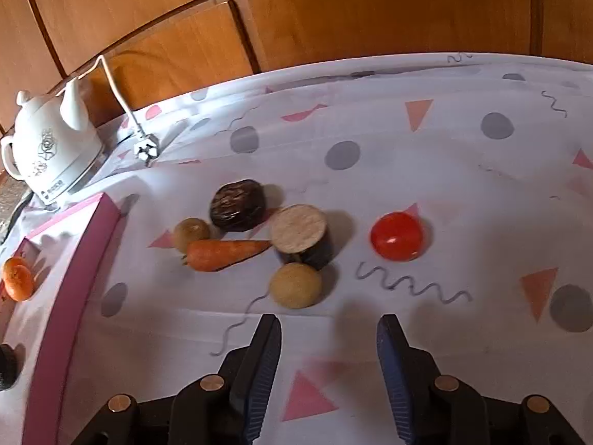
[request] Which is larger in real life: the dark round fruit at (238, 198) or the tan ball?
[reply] the dark round fruit
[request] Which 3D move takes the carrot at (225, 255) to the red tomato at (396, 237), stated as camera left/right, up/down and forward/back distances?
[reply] 0.103 m right, 0.011 m up, 0.024 m back
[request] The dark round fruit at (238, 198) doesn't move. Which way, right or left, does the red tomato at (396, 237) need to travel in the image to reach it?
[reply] left
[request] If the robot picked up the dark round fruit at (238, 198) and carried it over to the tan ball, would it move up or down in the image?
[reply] down
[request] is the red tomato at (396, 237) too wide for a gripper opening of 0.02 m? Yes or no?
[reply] yes
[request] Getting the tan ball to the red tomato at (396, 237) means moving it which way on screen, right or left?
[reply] right
